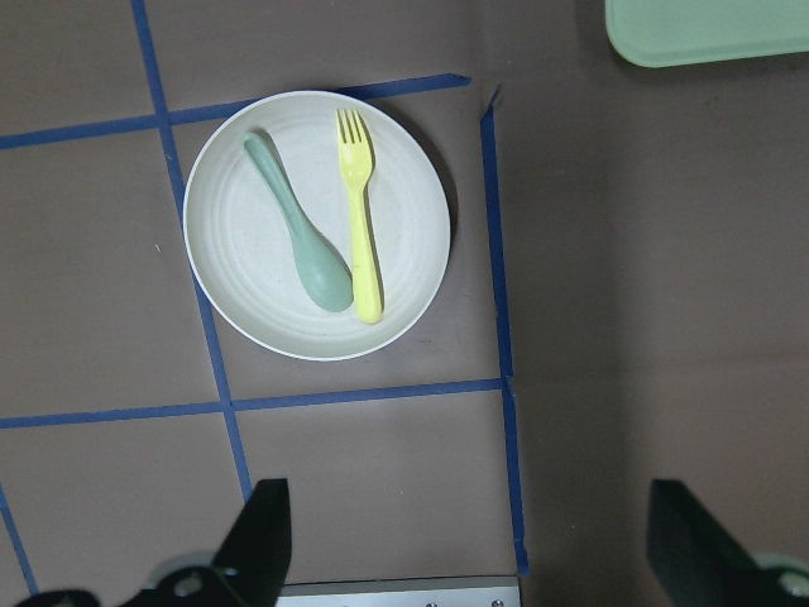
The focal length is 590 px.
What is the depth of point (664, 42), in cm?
41.0
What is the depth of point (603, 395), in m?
0.489
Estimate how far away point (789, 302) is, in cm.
45.7
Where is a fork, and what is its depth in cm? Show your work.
Location: (355, 154)
Edge pixels: (352, 110), (368, 323)
Apparent size = √((368 - 352)² + (323 - 110)²) = 214 px
Physical size ≈ 16.1 cm
Depth = focal length · physical size / apparent size = 590 · 16.1 / 214 = 44.4 cm
